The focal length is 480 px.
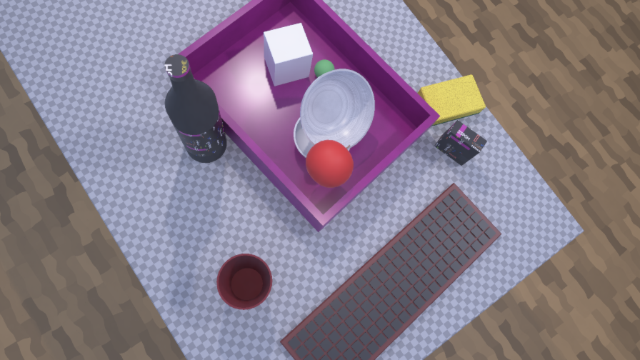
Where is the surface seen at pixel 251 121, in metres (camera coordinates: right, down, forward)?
(-0.131, -0.112, 0.908)

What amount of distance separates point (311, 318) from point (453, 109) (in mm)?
478

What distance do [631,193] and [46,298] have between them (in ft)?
6.387

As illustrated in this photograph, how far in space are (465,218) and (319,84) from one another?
1.202ft

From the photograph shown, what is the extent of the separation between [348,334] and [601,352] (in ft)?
3.769

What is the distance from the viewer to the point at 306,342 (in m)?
0.802

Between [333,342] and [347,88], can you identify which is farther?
[347,88]

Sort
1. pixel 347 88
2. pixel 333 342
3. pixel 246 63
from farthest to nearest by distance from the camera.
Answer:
1. pixel 246 63
2. pixel 347 88
3. pixel 333 342

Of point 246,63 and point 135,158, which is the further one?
point 246,63

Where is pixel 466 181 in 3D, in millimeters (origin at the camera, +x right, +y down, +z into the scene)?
(286, 3, 927)

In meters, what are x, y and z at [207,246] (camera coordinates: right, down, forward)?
(-0.199, 0.118, 0.842)

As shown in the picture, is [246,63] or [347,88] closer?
[347,88]

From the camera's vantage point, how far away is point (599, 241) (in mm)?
1624

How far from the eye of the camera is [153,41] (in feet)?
3.060

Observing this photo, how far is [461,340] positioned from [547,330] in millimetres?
291

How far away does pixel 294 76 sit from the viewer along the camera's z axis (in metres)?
0.919

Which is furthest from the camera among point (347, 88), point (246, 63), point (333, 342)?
point (246, 63)

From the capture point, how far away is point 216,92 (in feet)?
3.004

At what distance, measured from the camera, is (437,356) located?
1470 millimetres

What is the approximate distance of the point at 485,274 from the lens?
0.883 meters

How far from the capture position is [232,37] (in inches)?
36.26

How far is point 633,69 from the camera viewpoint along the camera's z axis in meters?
1.820

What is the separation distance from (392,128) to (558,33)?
4.159ft
